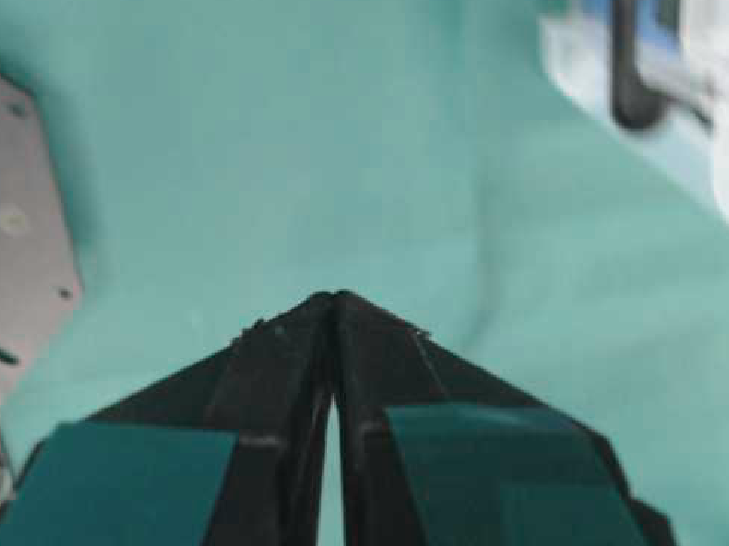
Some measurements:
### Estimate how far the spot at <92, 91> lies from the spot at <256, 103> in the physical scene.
6.7 centimetres

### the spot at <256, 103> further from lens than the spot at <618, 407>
yes

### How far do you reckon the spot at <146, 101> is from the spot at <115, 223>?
5.5 centimetres

